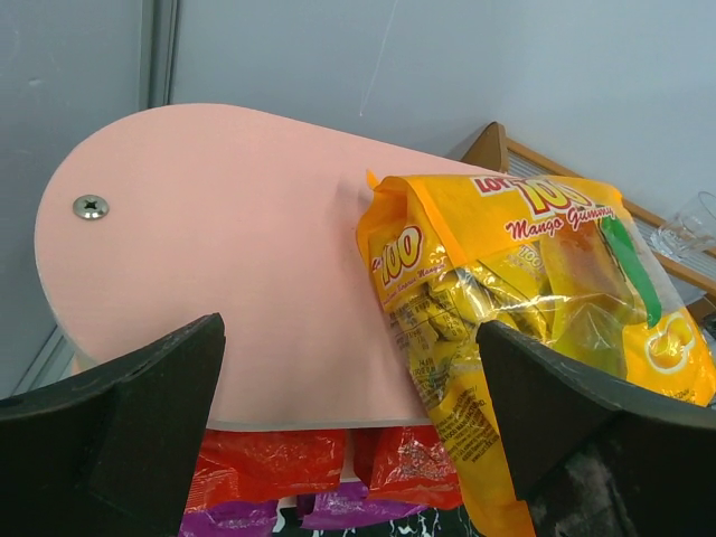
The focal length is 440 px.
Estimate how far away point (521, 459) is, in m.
0.12
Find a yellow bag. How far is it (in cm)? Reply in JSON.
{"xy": [526, 291], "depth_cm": 17.9}
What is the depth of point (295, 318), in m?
0.20
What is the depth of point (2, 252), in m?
0.35
